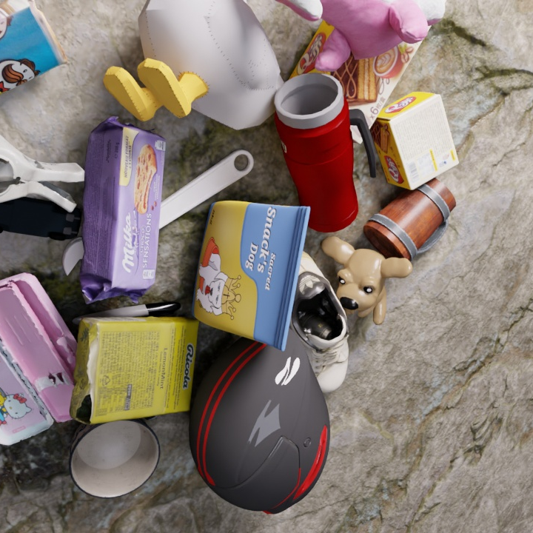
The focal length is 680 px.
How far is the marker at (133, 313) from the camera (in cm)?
86.8
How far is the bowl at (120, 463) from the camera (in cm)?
88.9
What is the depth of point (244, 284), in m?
0.744
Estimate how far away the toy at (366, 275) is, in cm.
95.1
